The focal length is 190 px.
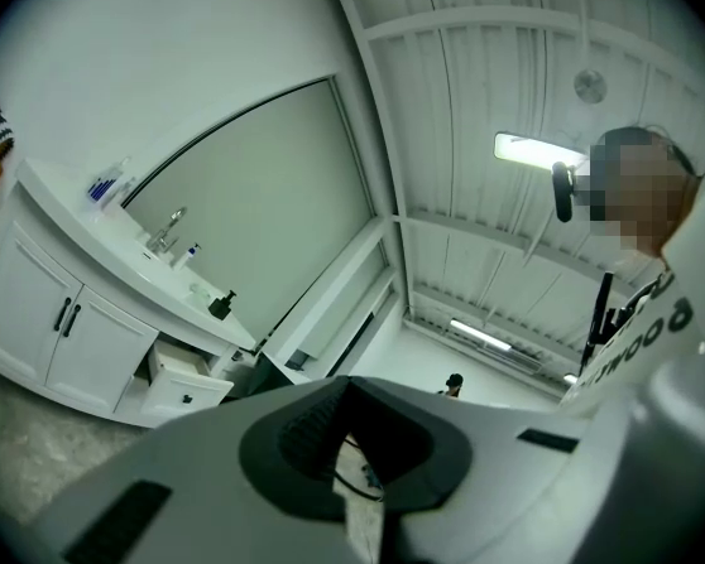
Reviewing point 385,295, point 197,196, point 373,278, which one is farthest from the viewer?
point 385,295

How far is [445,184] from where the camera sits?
5.853 ft

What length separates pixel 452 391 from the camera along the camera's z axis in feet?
6.555

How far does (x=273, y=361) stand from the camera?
1.165 meters

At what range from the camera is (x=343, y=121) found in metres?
1.432

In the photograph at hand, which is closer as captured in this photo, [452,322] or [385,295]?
[452,322]

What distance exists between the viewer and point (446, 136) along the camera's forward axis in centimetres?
137.6

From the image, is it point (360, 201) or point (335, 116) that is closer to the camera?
point (335, 116)

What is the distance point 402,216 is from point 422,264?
1.113 meters

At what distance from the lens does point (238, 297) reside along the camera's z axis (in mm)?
1344

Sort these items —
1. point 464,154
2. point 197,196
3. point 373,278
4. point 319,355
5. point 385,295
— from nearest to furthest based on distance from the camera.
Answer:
point 197,196 < point 464,154 < point 319,355 < point 373,278 < point 385,295

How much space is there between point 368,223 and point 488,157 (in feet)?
4.816

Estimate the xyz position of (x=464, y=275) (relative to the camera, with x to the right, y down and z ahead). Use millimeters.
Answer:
(1707, -100, 2670)

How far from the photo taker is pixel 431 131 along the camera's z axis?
1.416 metres

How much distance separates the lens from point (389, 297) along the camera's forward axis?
377.6 cm

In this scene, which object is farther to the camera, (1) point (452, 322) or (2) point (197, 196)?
(1) point (452, 322)

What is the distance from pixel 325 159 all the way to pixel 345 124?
1.397ft

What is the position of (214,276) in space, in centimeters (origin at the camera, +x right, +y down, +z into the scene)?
(-95.1, -3.7, 114.0)

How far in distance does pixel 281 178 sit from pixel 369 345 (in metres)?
2.916

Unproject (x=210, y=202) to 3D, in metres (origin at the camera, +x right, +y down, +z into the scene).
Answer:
(-0.861, -0.488, 0.949)

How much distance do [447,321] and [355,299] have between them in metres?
2.326

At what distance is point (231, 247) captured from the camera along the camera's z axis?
1174 mm

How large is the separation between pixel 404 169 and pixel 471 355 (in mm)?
3938
